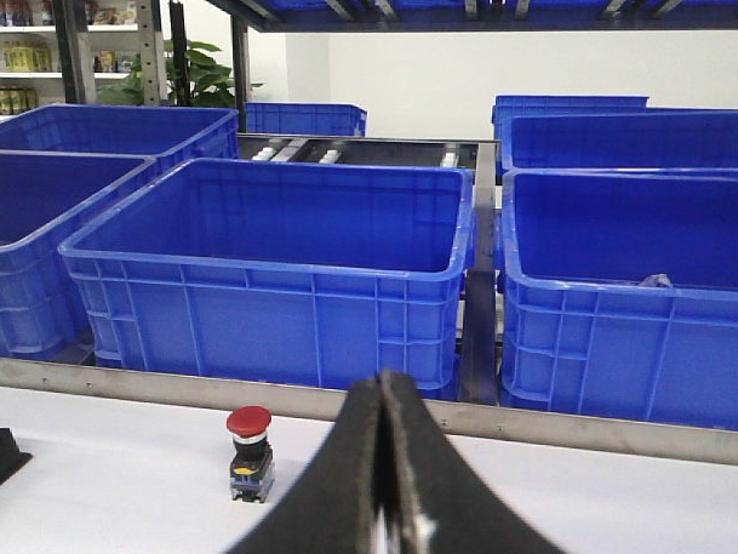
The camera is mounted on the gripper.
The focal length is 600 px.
Under 20 in from the camera, the spot at [230, 387]?
Answer:
no
How far is the spot at [367, 309] from where the picture was taken? Give it in inches.
Answer:
around 23.2 in
Along the viewing direction, how far away is the spot at [109, 515]? Give it in inches.
Answer:
around 20.4 in
need distance the spot at [230, 387] to the spot at [446, 517]
Give it in inches.
Answer:
around 24.2 in
From the camera's point of view, is the spot at [446, 517] more than 1 in away?
Answer:
yes
the camera and the spot at [418, 538] less than 6 in apart?
Answer:
yes
